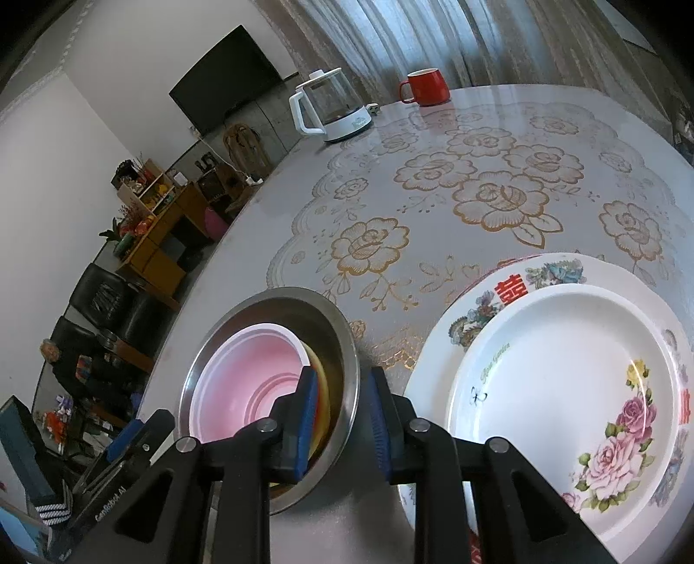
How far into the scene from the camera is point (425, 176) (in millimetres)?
308

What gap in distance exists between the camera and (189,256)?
8.879 feet

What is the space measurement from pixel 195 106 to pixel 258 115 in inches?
24.74

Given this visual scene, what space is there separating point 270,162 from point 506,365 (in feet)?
7.842

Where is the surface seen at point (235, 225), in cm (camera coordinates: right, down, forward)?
(-22.0, -16.0, 50.8)

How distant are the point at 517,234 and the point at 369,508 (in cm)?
24.9

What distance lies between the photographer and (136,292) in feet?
6.752

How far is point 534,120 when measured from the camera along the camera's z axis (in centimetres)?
28.2

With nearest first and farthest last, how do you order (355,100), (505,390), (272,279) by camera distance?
1. (505,390)
2. (272,279)
3. (355,100)

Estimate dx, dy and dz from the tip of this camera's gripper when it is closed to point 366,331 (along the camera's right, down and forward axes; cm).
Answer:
(2.0, -1.3, 8.8)

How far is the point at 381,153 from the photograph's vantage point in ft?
1.321

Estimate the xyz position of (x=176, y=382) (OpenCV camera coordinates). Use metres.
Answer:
(-0.229, 0.111, 0.306)

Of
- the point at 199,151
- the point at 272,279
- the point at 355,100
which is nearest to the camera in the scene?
the point at 272,279

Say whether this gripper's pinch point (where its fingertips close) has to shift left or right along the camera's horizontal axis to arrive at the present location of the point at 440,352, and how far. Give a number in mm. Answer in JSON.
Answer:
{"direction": "right", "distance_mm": 53}

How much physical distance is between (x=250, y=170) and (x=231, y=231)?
196.9 centimetres

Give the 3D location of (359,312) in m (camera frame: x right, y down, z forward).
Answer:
(0.016, 0.009, 0.231)

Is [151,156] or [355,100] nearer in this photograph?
[355,100]

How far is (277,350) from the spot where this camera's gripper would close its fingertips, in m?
0.079

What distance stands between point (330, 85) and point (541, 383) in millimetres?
629

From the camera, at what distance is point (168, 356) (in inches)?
13.85

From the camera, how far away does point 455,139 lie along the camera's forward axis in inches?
13.22

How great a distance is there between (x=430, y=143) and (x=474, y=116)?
141mm

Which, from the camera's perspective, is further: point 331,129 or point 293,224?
point 331,129

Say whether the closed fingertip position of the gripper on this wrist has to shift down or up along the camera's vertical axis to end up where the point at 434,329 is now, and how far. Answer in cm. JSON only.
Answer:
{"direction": "up", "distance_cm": 2.1}

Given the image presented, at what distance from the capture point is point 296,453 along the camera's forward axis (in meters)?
0.068

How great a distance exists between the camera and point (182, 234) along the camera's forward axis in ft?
8.599

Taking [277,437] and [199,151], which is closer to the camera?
[277,437]
